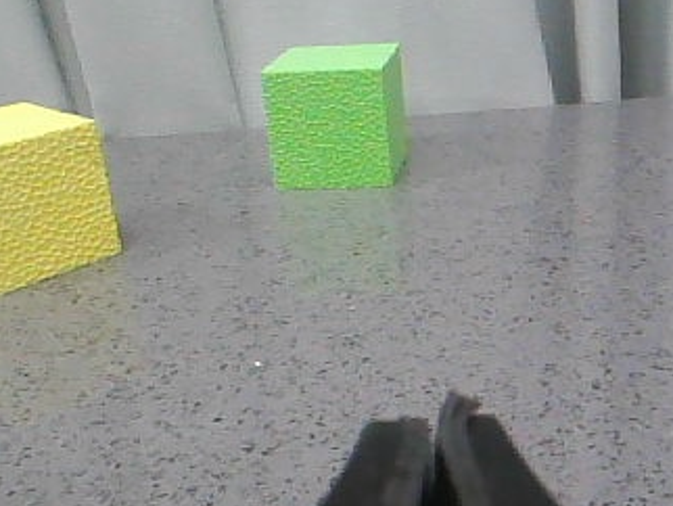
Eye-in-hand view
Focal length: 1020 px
spatial distance the point at x=429, y=500 to the yellow cube near x=3, y=195	13.4 inches
the yellow cube near x=3, y=195 or the point at x=253, y=151 in front	the yellow cube near x=3, y=195
depth separation the point at x=429, y=500 to the point at x=448, y=162	17.0 inches
distant one of the point at x=333, y=162, the point at x=276, y=354	the point at x=333, y=162
